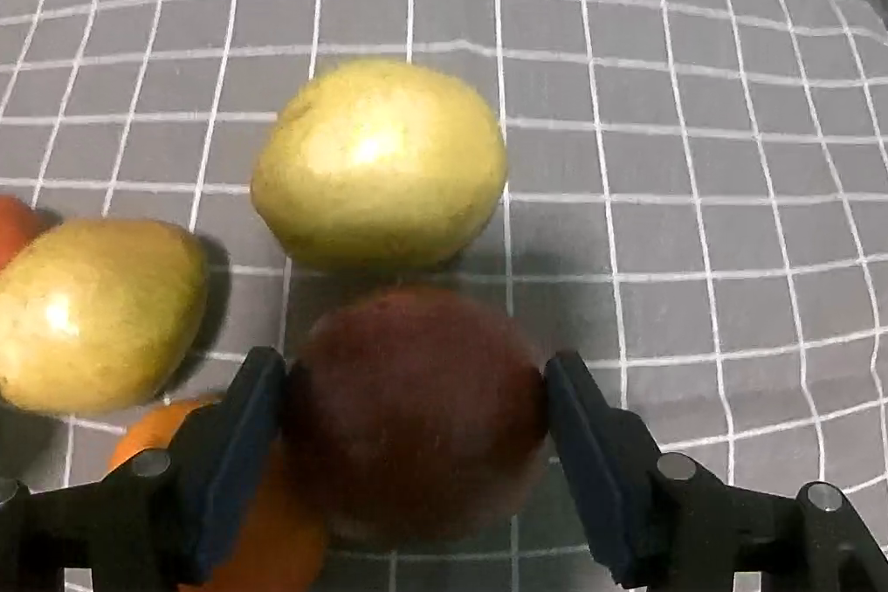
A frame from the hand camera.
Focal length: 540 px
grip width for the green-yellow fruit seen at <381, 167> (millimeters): 76
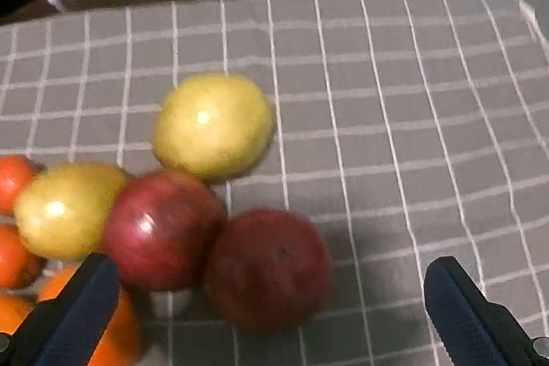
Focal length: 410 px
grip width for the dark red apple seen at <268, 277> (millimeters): 66
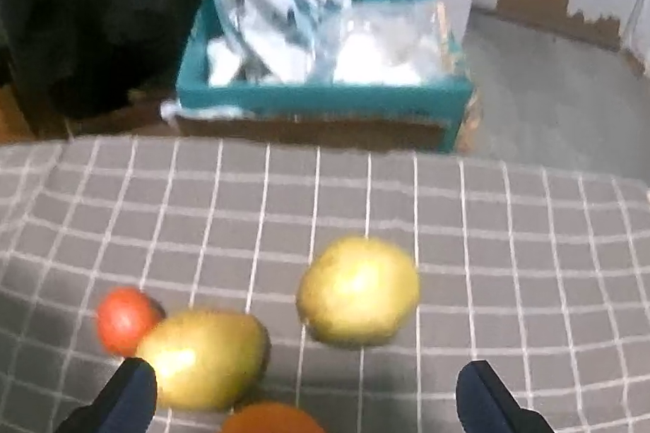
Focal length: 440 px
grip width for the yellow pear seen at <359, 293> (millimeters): 66
